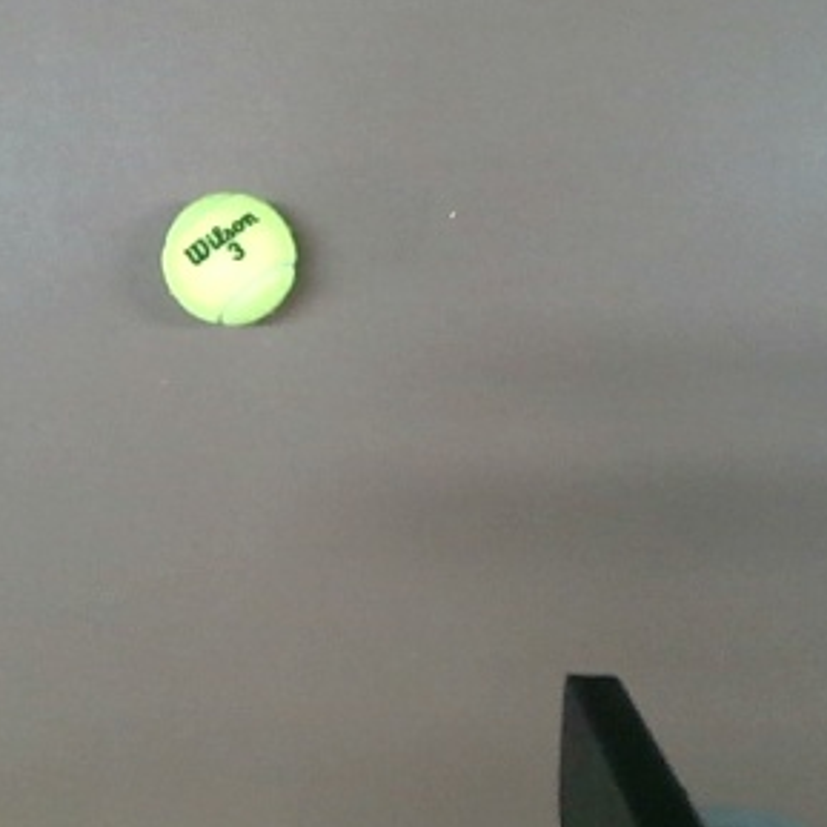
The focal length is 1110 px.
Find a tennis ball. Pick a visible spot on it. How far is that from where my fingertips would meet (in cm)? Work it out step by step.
Where the fingertips would meet: pixel (236, 737), depth ≈ 16.4 cm
Tennis ball: pixel (230, 258), depth ≈ 55.1 cm
Forward = object depth − fingertip depth = 55.1 − 16.4 = 38.7 cm
Right of the fingertips ≈ -2.7 cm
Down from the fingertips ≈ -9.2 cm
Distance = √(forward² + right² + down²) = √(38.7² + (-2.7)² + (-9.2)²) = 39.9 cm
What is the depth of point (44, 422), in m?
0.619
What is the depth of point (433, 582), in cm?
62.2
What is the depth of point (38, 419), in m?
0.619
